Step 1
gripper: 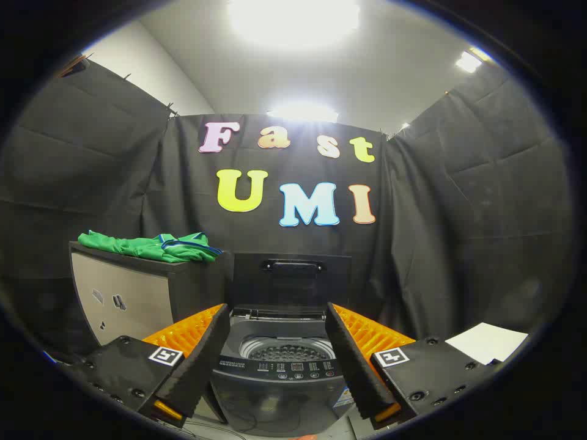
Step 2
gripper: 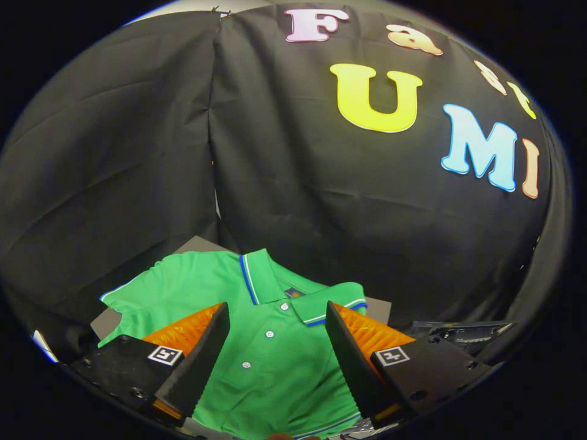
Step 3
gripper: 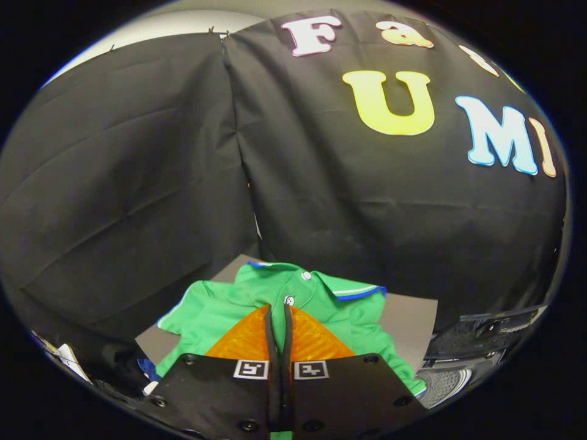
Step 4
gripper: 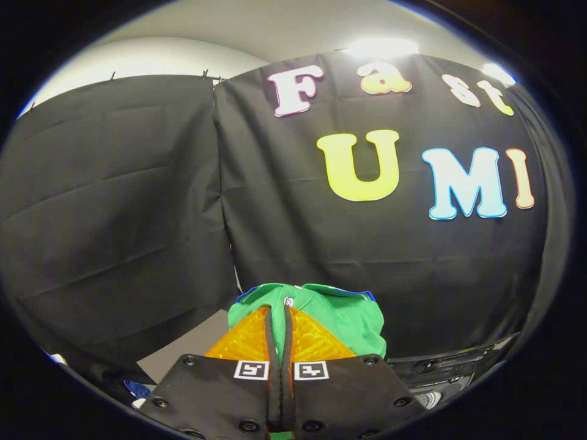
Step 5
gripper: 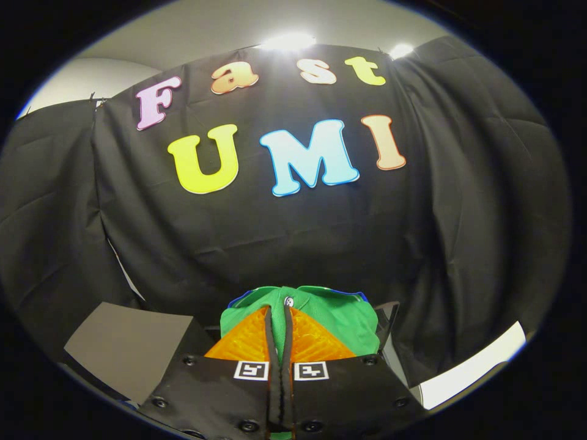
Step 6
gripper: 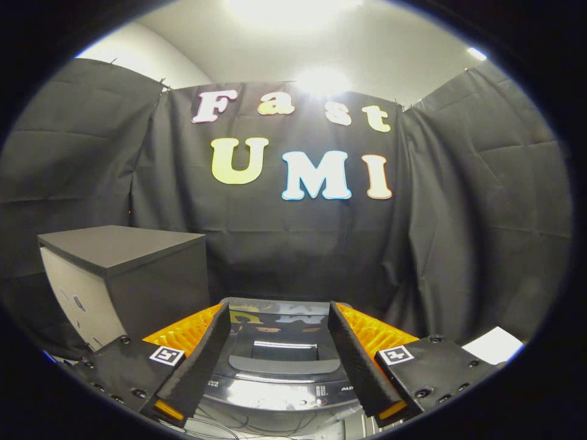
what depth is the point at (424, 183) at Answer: 36.2 inches
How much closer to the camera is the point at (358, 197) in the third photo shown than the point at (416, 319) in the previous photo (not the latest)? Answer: 5.2 inches
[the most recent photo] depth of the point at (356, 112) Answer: 41.9 inches
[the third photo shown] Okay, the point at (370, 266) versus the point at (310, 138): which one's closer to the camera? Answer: the point at (310, 138)
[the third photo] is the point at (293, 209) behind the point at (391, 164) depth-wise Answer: yes
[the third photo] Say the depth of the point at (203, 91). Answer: 22.2 inches
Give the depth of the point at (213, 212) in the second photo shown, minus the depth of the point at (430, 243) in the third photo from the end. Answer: 8.5 inches
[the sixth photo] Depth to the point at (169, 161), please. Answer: 35.3 inches
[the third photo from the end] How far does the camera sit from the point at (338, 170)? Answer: 28.6 inches
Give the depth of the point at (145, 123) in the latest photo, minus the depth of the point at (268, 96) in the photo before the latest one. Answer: 5.4 inches
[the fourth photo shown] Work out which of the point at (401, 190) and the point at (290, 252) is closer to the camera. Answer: the point at (401, 190)
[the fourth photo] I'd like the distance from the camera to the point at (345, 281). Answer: 30.9 inches
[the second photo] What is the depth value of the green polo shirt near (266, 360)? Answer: 6.0 inches
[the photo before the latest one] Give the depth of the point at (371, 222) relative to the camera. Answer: 32.4 inches
